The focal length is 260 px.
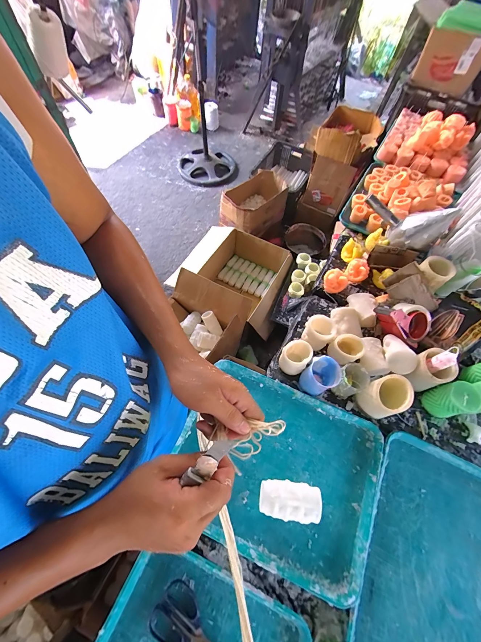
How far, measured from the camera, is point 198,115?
6.923 feet

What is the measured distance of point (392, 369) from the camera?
645 mm

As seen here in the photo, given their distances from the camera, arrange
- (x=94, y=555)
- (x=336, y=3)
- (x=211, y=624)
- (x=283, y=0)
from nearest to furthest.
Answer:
(x=94, y=555) < (x=211, y=624) < (x=283, y=0) < (x=336, y=3)

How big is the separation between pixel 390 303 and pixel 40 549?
0.844 meters

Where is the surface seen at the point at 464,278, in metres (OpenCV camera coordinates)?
(0.632, -0.119, 0.746)

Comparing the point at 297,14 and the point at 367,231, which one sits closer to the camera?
the point at 367,231

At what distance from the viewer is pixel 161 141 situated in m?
2.121

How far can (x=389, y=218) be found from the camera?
830 mm

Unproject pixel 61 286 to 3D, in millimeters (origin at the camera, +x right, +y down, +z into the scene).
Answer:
(-159, -31, 234)

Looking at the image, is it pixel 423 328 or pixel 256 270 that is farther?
pixel 256 270

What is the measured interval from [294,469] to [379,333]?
431 millimetres

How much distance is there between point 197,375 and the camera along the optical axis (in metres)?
0.307

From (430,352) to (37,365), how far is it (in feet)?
2.484

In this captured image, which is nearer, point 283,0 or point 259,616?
point 259,616

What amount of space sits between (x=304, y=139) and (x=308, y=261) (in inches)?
52.15

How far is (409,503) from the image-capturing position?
1.882 feet

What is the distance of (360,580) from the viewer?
498mm

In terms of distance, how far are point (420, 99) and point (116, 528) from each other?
2014 mm

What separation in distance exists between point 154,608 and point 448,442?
71.7 cm

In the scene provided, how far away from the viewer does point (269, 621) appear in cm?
48.0

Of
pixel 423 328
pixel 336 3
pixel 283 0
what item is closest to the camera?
pixel 423 328

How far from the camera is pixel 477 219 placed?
0.806 metres

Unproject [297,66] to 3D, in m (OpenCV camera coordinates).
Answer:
(0.380, -1.700, 1.771)
